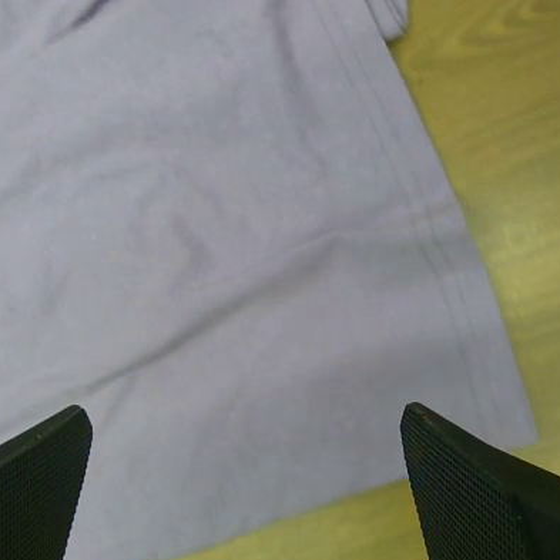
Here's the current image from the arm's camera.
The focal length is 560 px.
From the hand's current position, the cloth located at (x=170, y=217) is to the left.
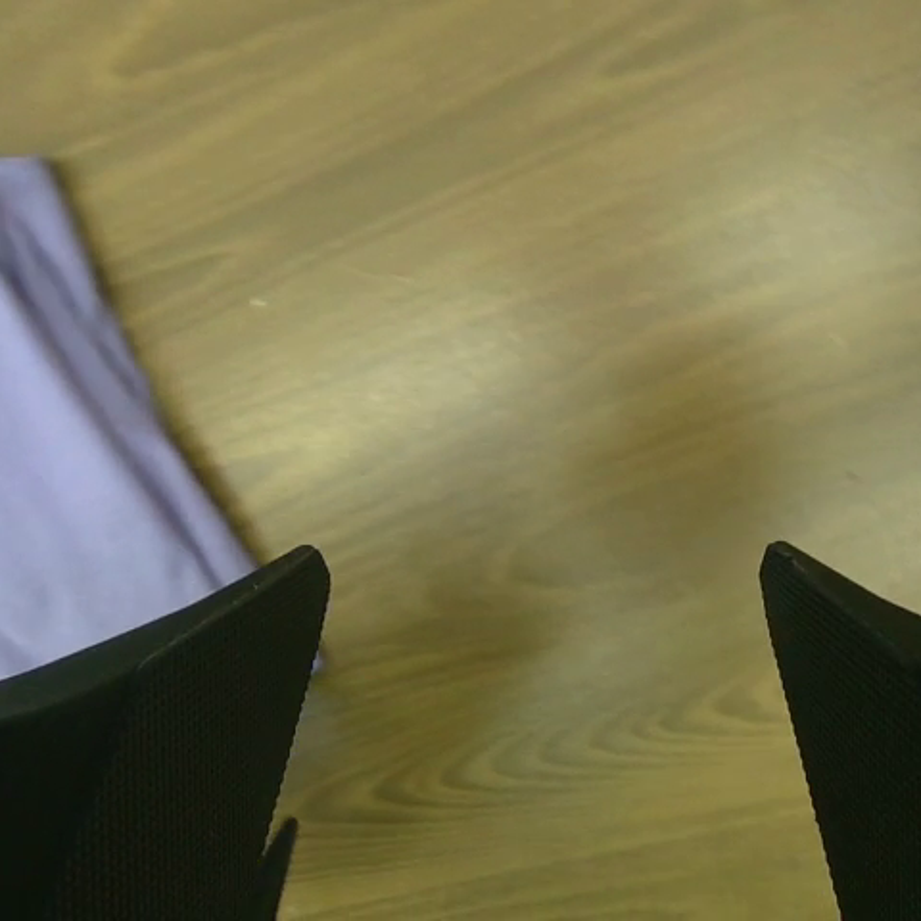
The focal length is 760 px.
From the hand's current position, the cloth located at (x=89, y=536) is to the left.
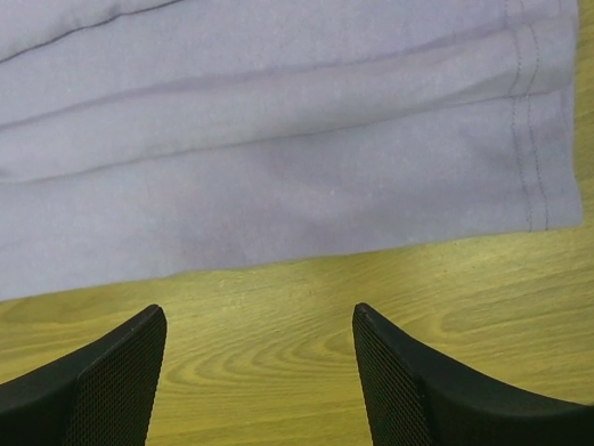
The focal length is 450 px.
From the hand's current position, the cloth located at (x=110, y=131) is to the left.
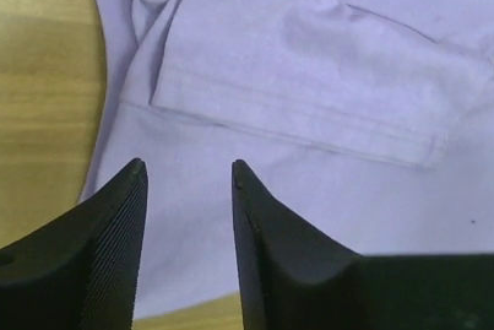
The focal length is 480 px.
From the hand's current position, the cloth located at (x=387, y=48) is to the right.
